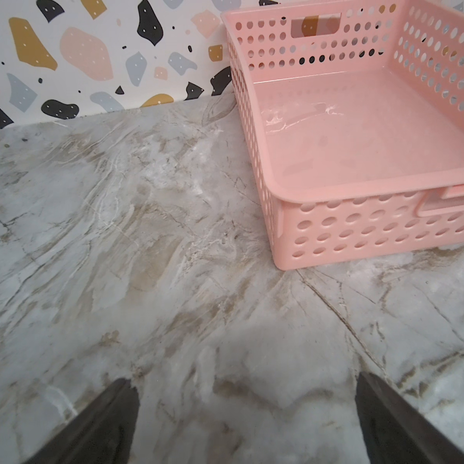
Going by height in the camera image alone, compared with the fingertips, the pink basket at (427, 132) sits higher.
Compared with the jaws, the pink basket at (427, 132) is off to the right.
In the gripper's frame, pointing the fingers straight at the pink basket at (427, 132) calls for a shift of 20.0 centimeters to the right and 5.7 centimeters up.
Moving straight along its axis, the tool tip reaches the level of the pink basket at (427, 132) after 24.4 centimeters.
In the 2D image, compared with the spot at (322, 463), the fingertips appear higher.
